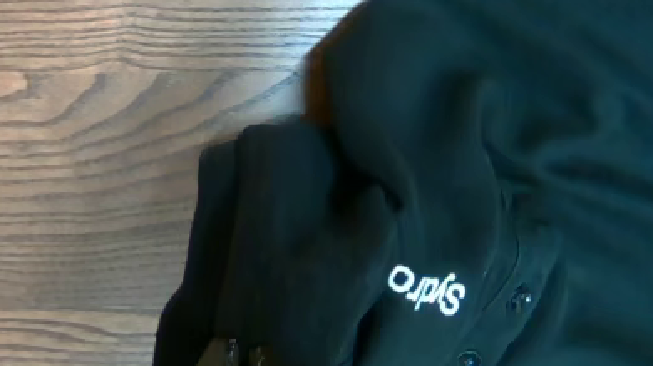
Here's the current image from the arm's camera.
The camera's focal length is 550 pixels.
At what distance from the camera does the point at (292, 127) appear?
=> 0.248 m.
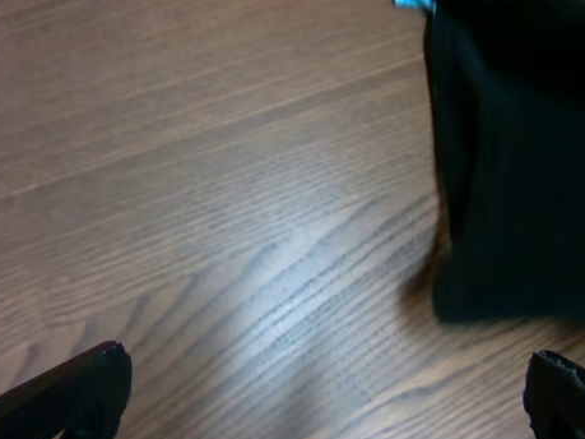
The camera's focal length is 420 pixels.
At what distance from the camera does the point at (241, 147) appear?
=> 0.297 m.
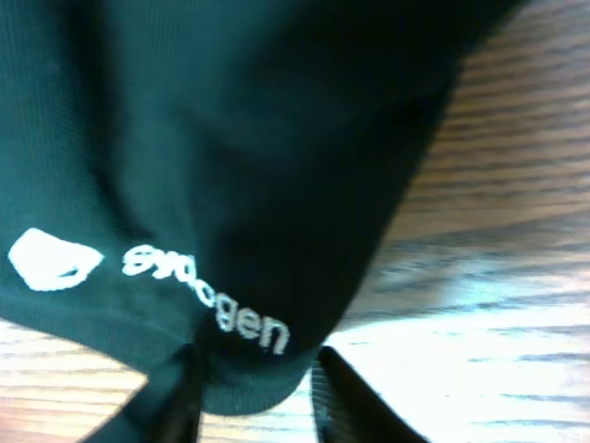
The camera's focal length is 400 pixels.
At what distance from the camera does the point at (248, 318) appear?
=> 0.097 m.
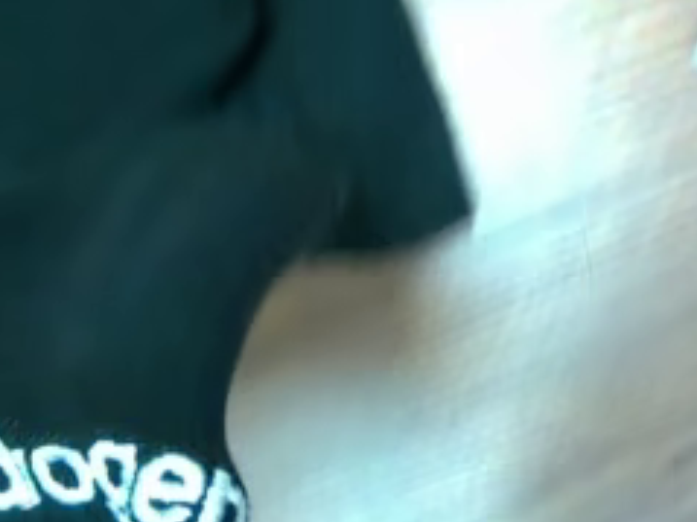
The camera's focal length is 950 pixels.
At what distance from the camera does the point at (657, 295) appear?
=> 0.348 m.
